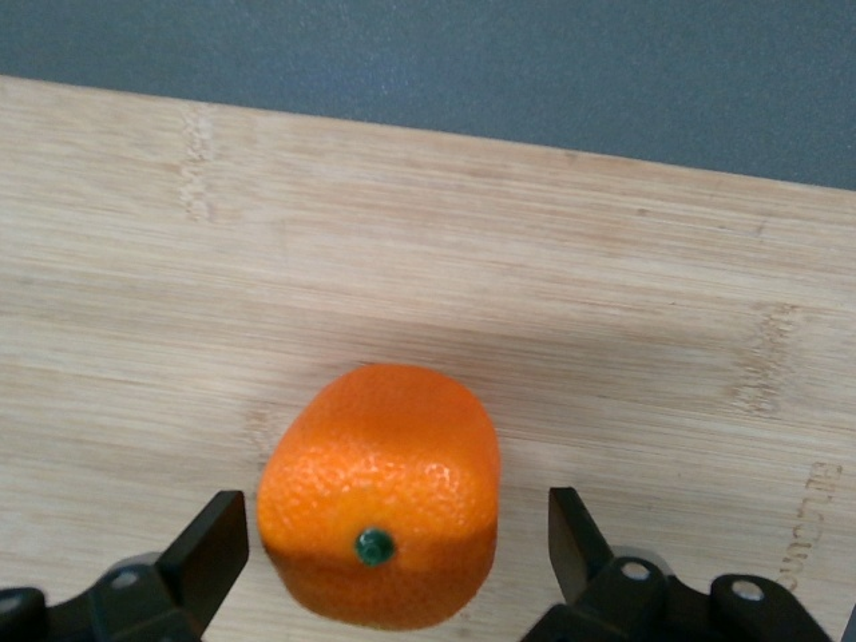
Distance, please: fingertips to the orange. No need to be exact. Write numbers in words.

Five centimetres

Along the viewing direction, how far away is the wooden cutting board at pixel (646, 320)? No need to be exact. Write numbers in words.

Sixteen centimetres

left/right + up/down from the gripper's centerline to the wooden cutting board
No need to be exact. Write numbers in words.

Right: eight centimetres, then up: six centimetres

